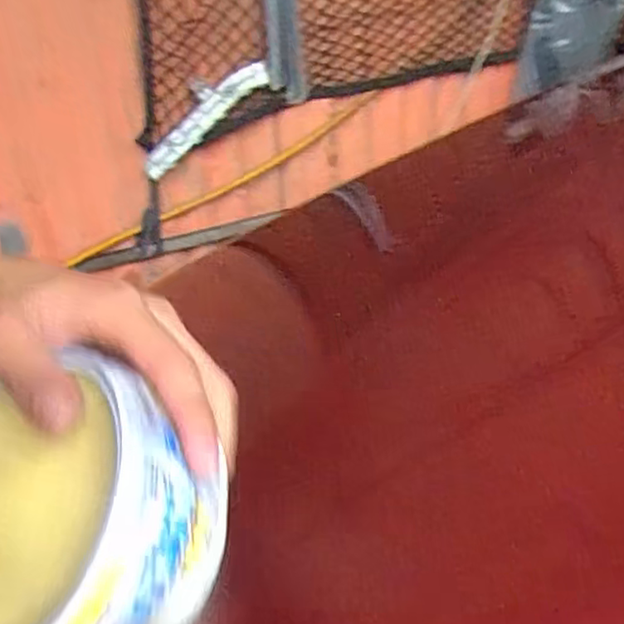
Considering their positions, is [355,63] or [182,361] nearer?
[182,361]

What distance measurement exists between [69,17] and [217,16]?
0.801ft

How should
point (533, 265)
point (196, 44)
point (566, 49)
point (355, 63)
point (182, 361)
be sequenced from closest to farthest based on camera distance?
1. point (182, 361)
2. point (533, 265)
3. point (196, 44)
4. point (355, 63)
5. point (566, 49)

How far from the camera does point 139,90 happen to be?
105.9cm

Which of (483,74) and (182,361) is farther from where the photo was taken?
(483,74)

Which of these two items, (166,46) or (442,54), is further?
(442,54)

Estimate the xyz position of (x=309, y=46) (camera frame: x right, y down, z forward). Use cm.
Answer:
(-0.5, -47.1, 115.5)

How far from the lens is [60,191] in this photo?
1099mm

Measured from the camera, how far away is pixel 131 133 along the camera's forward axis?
107.8cm

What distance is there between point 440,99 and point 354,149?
0.217m

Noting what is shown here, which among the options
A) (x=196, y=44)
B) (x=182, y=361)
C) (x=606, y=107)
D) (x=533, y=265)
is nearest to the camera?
(x=182, y=361)

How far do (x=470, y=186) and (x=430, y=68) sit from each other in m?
0.519

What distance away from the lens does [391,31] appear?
1218 mm

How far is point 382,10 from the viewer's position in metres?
1.181

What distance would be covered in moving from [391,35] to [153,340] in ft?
3.654

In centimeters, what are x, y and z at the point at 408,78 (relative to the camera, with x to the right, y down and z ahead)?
(19.1, -46.3, 129.2)

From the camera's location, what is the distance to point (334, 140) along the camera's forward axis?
125.7cm

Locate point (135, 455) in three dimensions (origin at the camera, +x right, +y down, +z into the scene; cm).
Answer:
(-6.2, 5.0, 22.9)

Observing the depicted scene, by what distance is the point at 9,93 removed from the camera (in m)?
0.994

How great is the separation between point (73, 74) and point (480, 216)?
2.132ft

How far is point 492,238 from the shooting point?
943 mm

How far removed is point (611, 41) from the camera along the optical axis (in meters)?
1.371

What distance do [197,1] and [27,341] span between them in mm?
927
